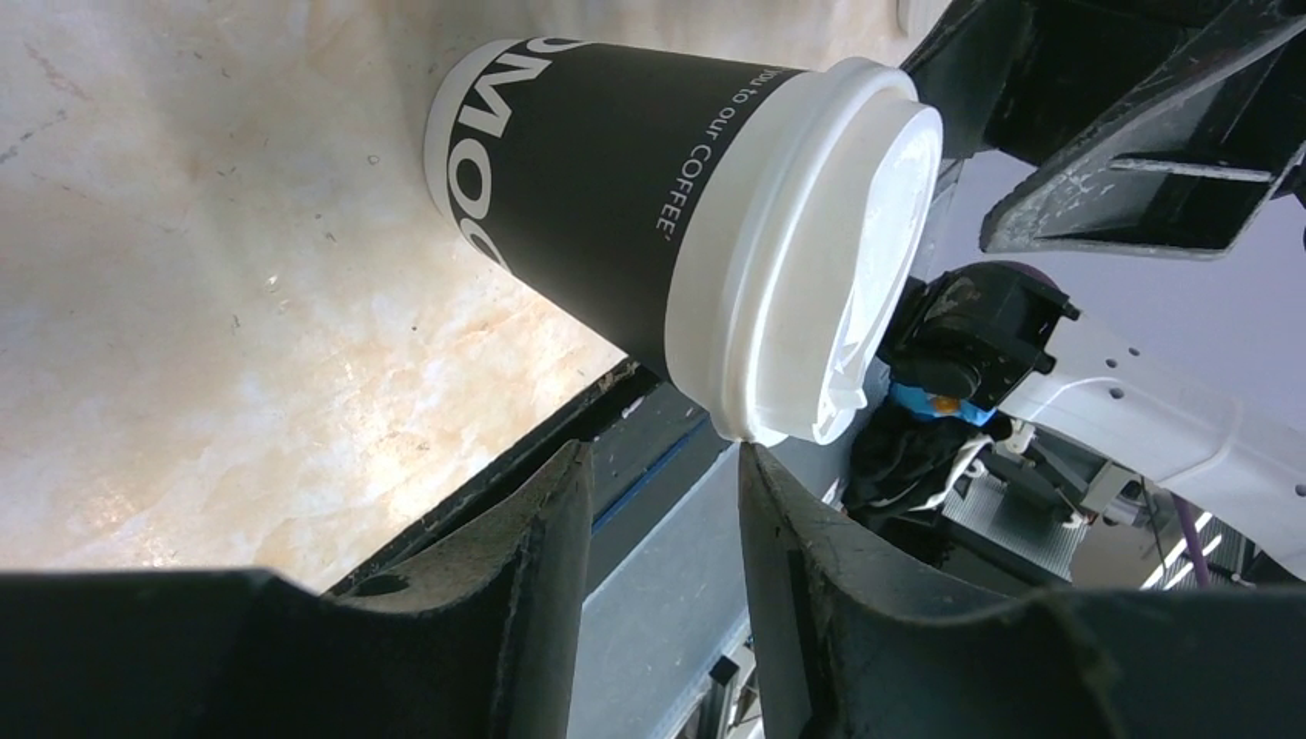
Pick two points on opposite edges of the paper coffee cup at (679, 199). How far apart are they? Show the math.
Actual span ≈ 7.3 cm
Opposite edges: (668, 377), (689, 56)
Apparent span = √((689 - 668)² + (377 - 56)²) = 322 px
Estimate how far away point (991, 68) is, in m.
0.212
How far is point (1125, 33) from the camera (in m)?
0.199
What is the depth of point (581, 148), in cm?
14.6
